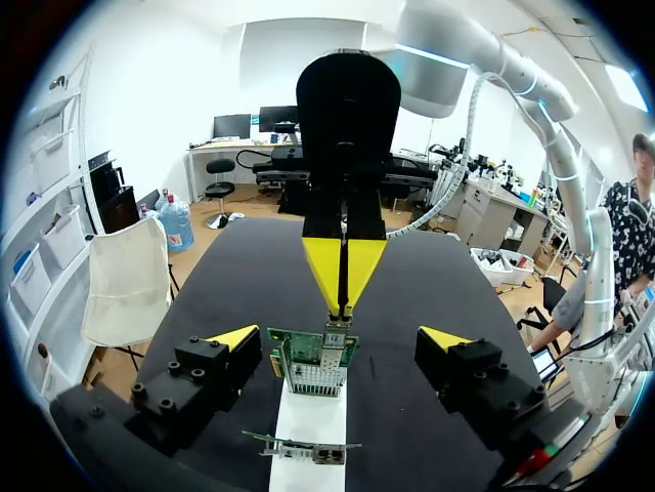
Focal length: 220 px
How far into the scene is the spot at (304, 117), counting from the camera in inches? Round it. 5
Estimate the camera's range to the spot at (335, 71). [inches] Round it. 4
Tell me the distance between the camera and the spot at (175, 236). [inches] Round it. 57
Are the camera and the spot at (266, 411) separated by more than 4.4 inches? yes
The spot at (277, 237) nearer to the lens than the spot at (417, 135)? yes
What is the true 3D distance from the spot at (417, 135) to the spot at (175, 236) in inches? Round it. 117
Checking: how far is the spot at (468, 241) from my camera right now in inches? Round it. 68
